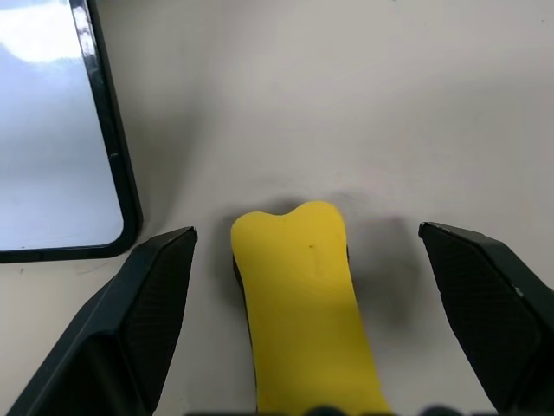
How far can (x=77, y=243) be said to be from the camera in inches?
3.75

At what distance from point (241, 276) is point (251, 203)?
0.03 meters

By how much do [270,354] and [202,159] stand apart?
61mm

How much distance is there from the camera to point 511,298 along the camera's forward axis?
6.5cm

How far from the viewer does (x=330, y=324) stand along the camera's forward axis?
0.09 meters

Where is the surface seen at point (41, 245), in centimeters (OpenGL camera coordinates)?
(-6.5, -1.1, -9.5)

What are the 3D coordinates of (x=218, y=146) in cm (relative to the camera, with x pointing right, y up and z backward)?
(-1.7, 1.9, -10.9)

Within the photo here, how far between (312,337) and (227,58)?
0.09m

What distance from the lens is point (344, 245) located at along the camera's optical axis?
0.09m

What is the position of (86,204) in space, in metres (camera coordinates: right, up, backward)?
(-0.050, 0.001, -0.090)

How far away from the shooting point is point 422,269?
0.11 metres

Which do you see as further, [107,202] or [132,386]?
[107,202]

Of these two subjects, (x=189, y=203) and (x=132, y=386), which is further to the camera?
(x=189, y=203)

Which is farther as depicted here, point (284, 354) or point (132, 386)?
point (284, 354)

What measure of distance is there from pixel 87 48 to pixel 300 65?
0.199ft

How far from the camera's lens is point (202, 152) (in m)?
0.11

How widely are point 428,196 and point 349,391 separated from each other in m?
0.07

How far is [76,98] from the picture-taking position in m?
0.08

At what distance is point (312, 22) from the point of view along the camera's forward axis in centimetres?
10.7

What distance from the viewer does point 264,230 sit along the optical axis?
0.09 m
